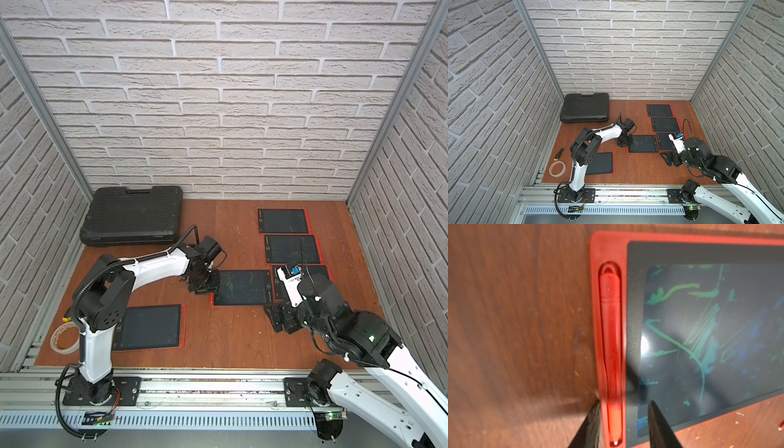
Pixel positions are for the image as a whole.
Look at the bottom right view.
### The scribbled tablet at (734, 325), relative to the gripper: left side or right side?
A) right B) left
A)

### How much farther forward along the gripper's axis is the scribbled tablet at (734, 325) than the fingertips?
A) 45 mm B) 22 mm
B)

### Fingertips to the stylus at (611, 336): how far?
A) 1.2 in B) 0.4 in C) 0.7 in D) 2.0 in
D)

